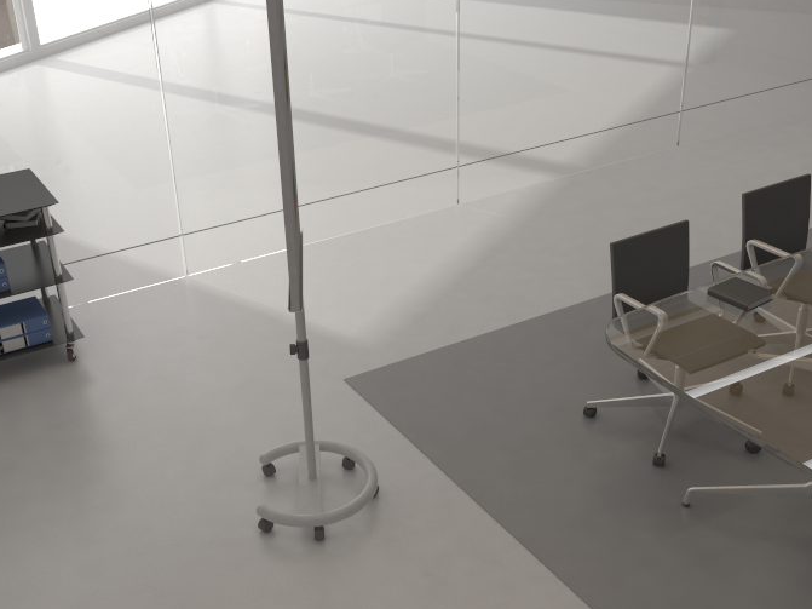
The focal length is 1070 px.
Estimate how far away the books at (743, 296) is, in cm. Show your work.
Edge pixels: (711, 285), (766, 302)
Physical size: about 22.3 cm
Size in the image = sqrt((766 - 711)^2 + (302 - 285)^2) = 58 px
Distance = focal length * physical size / size in the image = 1070 * 22.3 / 58 = 411.4 cm
